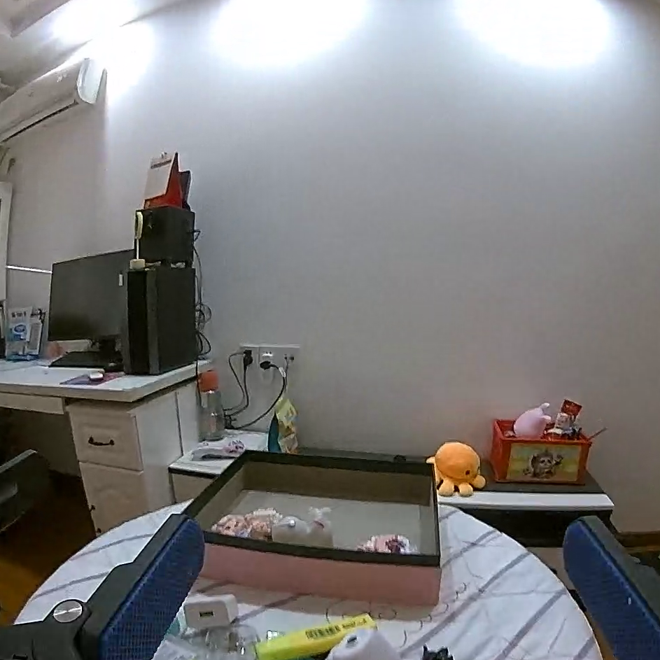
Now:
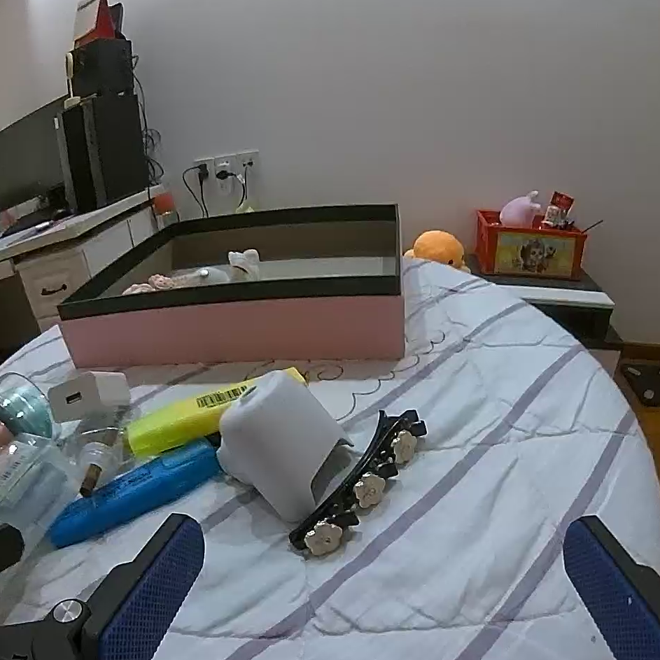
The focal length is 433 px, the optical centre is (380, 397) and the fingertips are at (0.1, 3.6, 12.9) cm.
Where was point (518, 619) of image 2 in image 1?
out of view
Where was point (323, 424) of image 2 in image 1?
out of view
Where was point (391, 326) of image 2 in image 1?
[431, 586]
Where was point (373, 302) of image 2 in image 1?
[420, 570]
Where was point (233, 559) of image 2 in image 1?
out of view
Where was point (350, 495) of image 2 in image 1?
out of view
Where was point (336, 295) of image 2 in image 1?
[395, 564]
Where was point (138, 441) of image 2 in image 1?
[265, 655]
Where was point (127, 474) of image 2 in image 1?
out of view
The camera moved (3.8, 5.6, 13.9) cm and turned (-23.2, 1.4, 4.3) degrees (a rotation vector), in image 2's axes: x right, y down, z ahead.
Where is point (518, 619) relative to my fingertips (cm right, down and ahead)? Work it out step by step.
Same point in image 1: out of view, so can't triangulate
Depth by eye ≈ 13.8 cm
Right of the camera ≈ 5.1 cm
Down from the camera ≈ 8.1 cm
Offset = (right, down, depth) − fingertips = (5.1, 8.1, 13.8) − (0.1, 3.6, 12.9) = (5.0, 4.5, 0.9) cm
Between the fingers? no
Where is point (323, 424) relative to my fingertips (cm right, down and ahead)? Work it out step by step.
Same point in image 1: out of view, so can't triangulate
Depth by eye ≈ 19.3 cm
Right of the camera = (x − centre x) × depth / focal length = (323 − 380) × 19.3 / 433 = -2.5 cm
Down from the camera = (y − centre y) × depth / focal length = (424 − 397) × 19.3 / 433 = 1.2 cm
Offset = (right, down, depth) − fingertips = (-2.5, 1.2, 19.3) − (0.1, 3.6, 12.9) = (-2.6, -2.4, 6.4) cm
Between the fingers? no
